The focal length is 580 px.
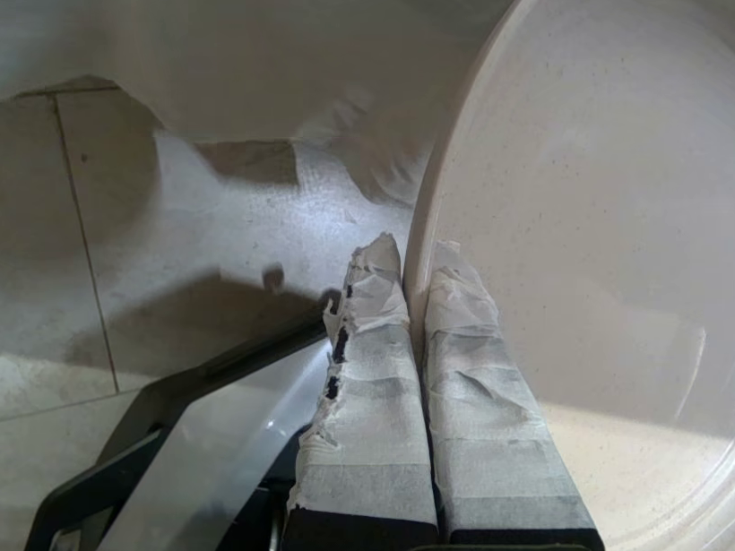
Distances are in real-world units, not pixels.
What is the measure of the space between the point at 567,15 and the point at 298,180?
0.56m

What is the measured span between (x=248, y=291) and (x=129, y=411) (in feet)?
0.61

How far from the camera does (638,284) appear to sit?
183 mm

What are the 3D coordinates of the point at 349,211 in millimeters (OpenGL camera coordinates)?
(-23, 77, -721)

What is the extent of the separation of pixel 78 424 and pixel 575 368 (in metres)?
0.62

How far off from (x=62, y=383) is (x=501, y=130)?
618mm

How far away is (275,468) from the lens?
1.551ft

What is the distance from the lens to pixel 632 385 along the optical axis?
186 mm

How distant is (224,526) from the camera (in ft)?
1.53

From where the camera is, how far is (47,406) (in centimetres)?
62.3

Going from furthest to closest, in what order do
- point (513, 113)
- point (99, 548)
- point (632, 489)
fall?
point (99, 548) → point (632, 489) → point (513, 113)

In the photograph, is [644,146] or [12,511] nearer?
[644,146]

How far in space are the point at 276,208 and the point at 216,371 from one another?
0.26 metres

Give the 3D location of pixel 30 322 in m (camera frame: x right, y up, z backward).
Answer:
(-0.355, -0.050, -0.603)

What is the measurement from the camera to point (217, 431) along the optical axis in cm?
45.8

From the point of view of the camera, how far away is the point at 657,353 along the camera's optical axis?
0.617ft

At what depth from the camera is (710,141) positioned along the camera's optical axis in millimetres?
183

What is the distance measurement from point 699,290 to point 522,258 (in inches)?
2.76

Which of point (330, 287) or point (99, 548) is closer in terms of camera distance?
point (99, 548)

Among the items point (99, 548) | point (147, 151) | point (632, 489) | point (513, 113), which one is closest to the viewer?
point (513, 113)

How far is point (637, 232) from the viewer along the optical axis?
0.18 m

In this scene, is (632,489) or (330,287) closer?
(632,489)

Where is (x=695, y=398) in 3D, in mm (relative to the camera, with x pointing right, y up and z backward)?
(109, -41, -193)
